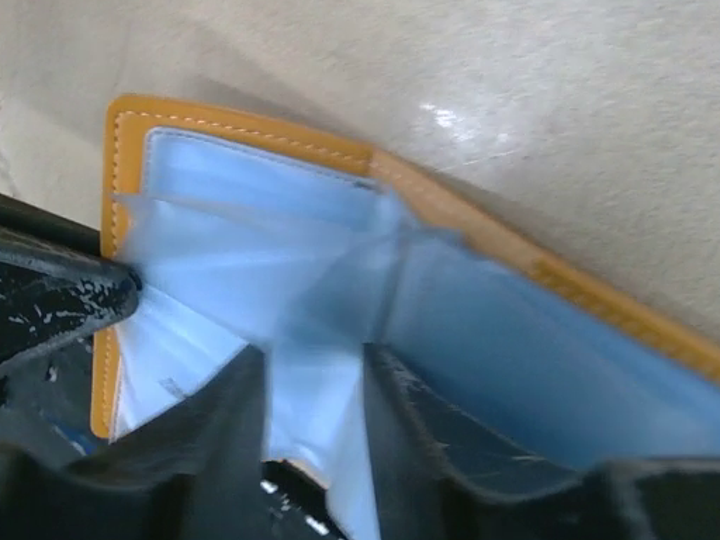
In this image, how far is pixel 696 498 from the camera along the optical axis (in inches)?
1.31

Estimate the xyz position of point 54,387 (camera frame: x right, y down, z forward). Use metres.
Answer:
(-0.135, 0.052, 0.261)

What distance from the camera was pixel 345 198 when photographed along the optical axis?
13.2cm

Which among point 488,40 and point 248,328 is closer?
point 488,40

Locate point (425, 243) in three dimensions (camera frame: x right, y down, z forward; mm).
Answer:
(13, -5, 128)

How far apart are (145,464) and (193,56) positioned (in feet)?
0.363

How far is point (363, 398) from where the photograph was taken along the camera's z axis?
0.462 feet

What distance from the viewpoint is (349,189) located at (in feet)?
0.430

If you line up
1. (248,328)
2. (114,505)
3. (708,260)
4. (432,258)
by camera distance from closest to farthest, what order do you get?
1. (114,505)
2. (708,260)
3. (432,258)
4. (248,328)

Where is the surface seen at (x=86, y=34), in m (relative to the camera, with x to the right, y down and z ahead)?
(-0.079, -0.068, 0.168)

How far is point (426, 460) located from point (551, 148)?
63mm

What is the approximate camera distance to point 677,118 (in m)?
0.100

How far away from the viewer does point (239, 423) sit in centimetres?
9.4

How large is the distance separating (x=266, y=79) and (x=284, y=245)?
1.54 inches

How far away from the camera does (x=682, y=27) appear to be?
9.5 centimetres

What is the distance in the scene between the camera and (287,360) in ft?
0.496

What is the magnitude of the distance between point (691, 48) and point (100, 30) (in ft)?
0.477

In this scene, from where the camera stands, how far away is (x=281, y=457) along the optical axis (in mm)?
165

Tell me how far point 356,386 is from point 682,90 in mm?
92

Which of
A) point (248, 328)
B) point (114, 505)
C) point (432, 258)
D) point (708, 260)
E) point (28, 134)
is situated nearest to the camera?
point (114, 505)

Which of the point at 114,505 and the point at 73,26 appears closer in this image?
the point at 114,505

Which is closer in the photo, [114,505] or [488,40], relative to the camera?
[114,505]

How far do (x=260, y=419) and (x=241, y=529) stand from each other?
2.8 centimetres
